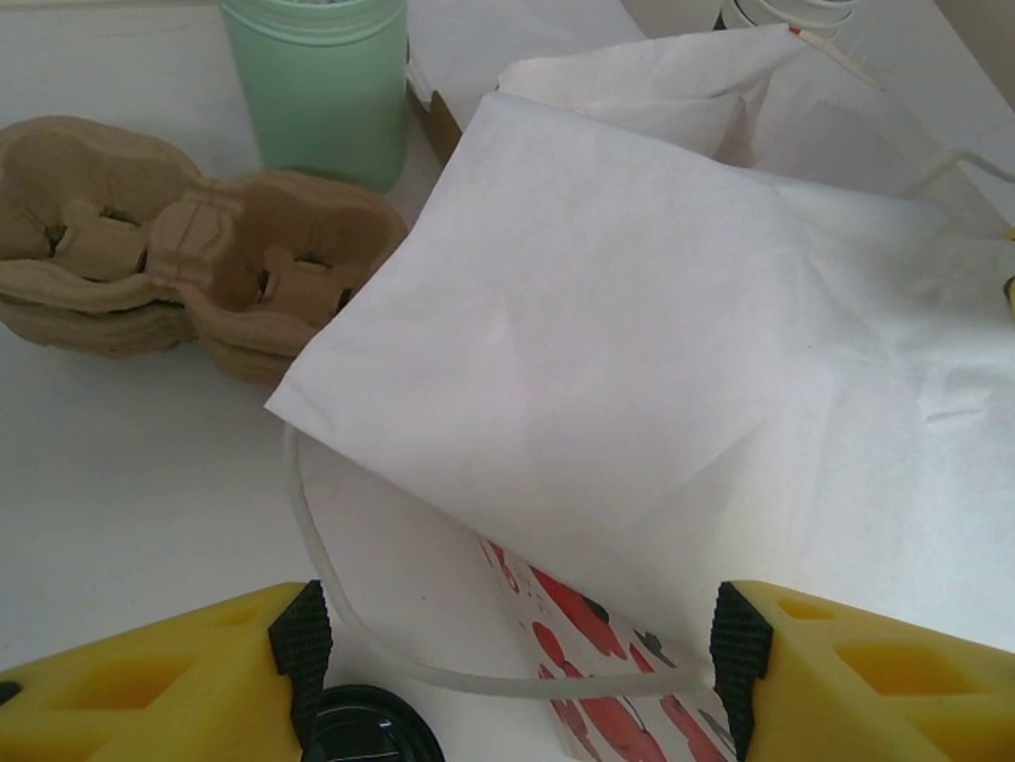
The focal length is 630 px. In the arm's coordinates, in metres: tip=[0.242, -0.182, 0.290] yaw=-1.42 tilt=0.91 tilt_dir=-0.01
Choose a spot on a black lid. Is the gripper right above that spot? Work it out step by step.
Black lid: pixel (365, 723)
Where the gripper would land: (419, 658)
Offset right in the picture: about -0.025 m
Offset up in the picture: about -0.027 m
Picture right, in the arm's axes = (cos(yaw), sin(yaw)) = (cos(-1.42), sin(-1.42)) = (0.150, -0.989)
Picture up, in the arm's axes = (-sin(yaw), cos(yaw)) = (0.989, 0.150)
Move = offset right * picture right + offset up * picture up = -0.025 * (0.150, -0.989) + (-0.027) * (0.989, 0.150) = (-0.030, 0.021) m
Target = tip + move = (0.242, -0.182) + (-0.030, 0.021) = (0.212, -0.161) m
Length of the move = sqrt((-0.030)^2 + 0.021^2) = 0.037 m
Lined up (within 0.02 m)? 0.037 >= 0.02, so no
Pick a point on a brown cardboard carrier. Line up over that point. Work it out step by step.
Brown cardboard carrier: pixel (132, 254)
Where the gripper would land: (419, 658)
Offset right in the picture: about -0.170 m
Offset up in the picture: about 0.201 m
Picture right, in the arm's axes = (cos(yaw), sin(yaw)) = (cos(-1.42), sin(-1.42)) = (0.150, -0.989)
Picture up, in the arm's axes = (-sin(yaw), cos(yaw)) = (0.989, 0.150)
Move = offset right * picture right + offset up * picture up = -0.170 * (0.150, -0.989) + 0.201 * (0.989, 0.150) = (0.173, 0.198) m
Target = tip + move = (0.242, -0.182) + (0.173, 0.198) = (0.415, 0.016) m
Length of the move = sqrt(0.173^2 + 0.198^2) = 0.263 m
Lined up to begin with (within 0.02 m)? 0.263 >= 0.02, so no
